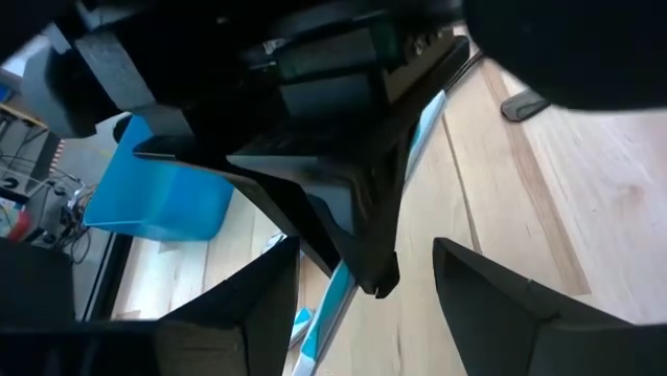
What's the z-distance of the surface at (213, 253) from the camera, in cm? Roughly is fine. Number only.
31

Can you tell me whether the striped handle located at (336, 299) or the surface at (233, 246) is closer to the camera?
striped handle located at (336, 299)

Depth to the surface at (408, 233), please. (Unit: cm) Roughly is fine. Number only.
22

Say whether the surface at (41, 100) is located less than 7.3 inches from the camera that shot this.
yep

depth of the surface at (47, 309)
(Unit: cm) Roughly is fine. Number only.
185

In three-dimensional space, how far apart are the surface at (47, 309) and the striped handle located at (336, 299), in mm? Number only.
2434

